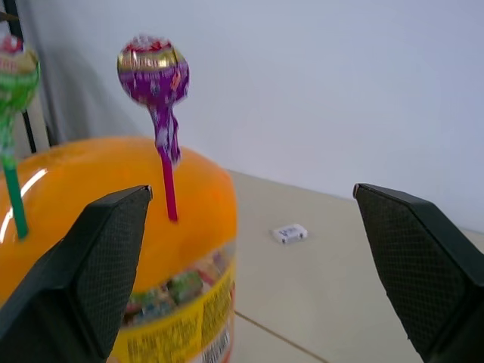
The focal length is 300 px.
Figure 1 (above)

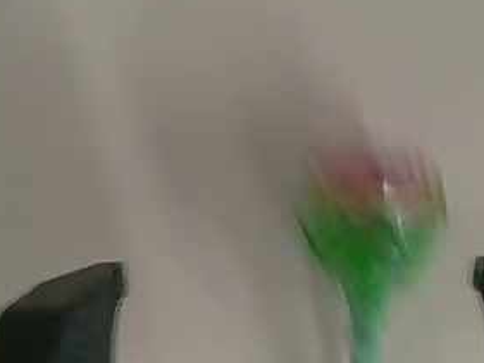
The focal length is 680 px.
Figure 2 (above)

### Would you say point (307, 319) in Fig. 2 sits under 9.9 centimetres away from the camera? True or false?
false

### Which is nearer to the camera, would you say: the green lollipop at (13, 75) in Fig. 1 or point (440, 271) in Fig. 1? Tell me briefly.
Point (440, 271) in Fig. 1 is closer.

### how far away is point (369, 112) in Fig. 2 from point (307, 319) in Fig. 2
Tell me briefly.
The distance is about 4.3 centimetres.

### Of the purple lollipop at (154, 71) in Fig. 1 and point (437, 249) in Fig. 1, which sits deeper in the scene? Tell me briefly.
The purple lollipop at (154, 71) in Fig. 1.

